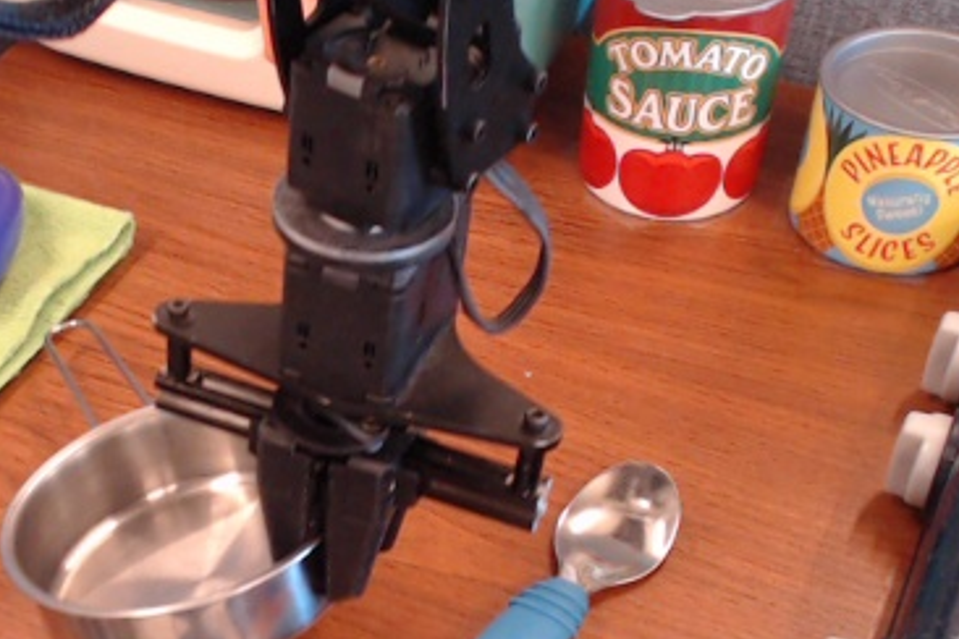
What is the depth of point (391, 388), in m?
0.362
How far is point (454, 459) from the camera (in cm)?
38.0
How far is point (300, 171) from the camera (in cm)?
33.7
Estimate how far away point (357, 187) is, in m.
0.330
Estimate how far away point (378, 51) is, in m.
0.325
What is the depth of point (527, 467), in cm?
36.8
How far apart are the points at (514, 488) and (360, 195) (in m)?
0.083
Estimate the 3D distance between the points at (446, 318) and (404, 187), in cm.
6.6
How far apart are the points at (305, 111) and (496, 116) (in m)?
0.040
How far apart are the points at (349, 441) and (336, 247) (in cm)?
6.5
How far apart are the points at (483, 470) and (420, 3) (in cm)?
12.2
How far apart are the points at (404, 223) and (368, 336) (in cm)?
3.0
